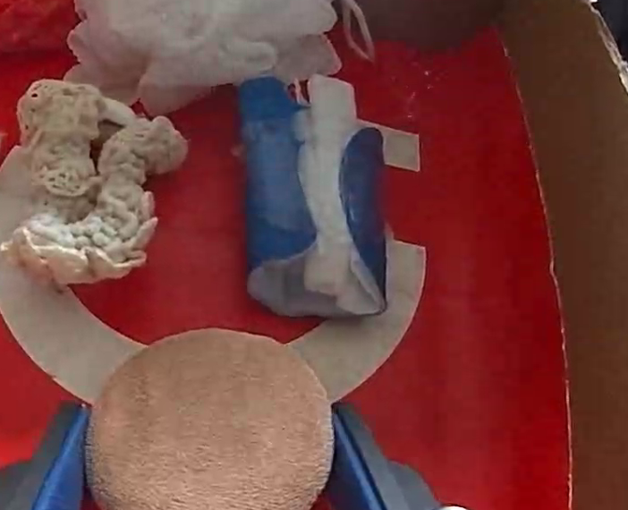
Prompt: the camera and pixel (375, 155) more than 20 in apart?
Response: no

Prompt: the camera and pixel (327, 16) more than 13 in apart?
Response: no

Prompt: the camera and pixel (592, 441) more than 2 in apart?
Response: yes

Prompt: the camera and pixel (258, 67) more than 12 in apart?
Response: no

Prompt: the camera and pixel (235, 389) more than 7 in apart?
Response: no

